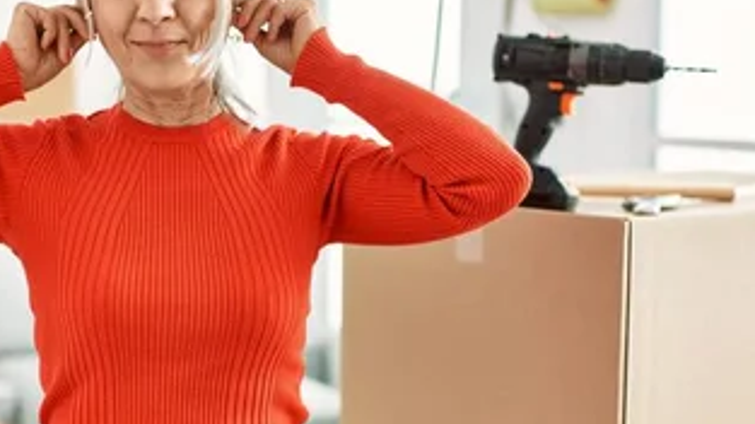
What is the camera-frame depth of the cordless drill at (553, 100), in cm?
149.2
